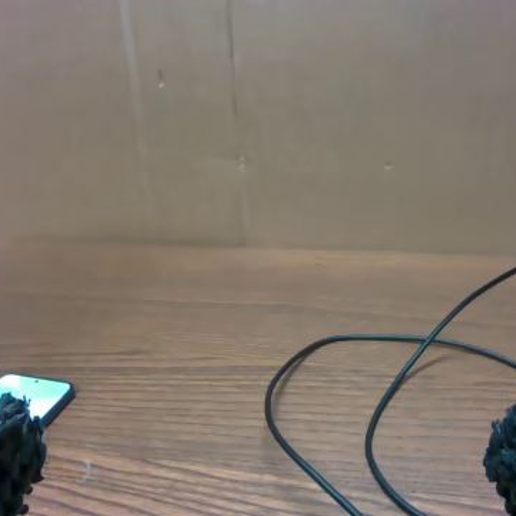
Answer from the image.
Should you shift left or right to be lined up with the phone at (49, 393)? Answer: Left, I think.
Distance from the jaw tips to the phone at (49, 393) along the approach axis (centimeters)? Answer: Estimated 22.4 centimeters.
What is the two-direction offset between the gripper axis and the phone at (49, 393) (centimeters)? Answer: The gripper should go 18.7 centimeters left and 18.8 centimeters down.
